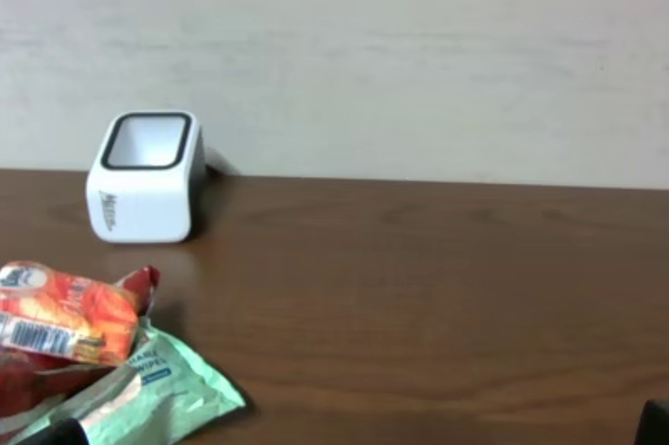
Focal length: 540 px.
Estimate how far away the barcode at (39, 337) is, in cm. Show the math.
Physical size ≈ 2.6 cm
Endpoints: (12, 332), (67, 343)
Size in the image = sqrt((67 - 12)^2 + (343 - 332)^2) = 56 px
Distance from the camera = focal length * physical size / size in the image = 540 * 2.6 / 56 = 25.1 cm
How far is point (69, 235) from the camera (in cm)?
49.6
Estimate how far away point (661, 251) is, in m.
0.476
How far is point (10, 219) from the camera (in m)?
0.518
